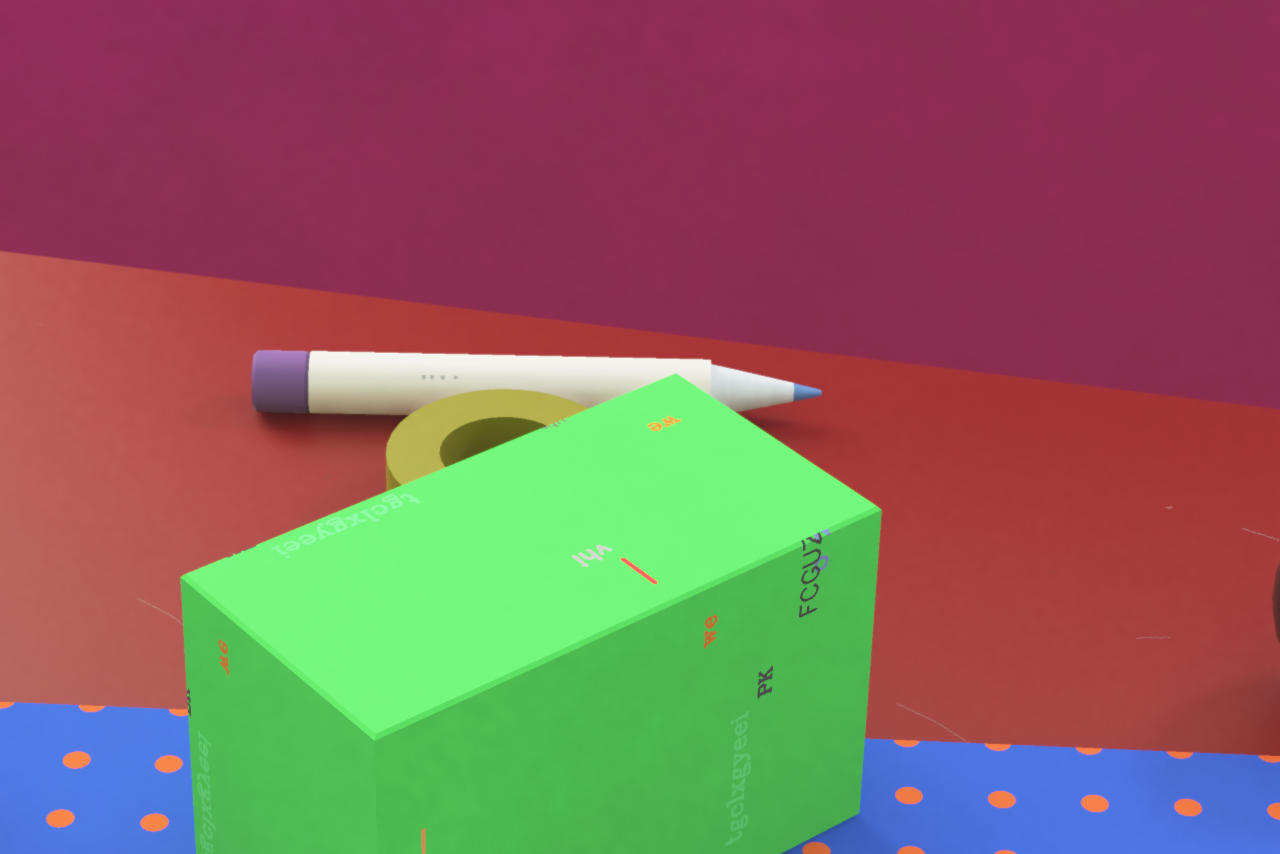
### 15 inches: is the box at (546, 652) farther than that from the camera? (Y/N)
Y.

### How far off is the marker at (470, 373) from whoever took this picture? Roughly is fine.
~36 inches.

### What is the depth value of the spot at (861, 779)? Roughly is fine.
~30 inches.

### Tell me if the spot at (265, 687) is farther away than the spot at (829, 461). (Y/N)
N.

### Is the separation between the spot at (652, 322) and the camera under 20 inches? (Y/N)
N.

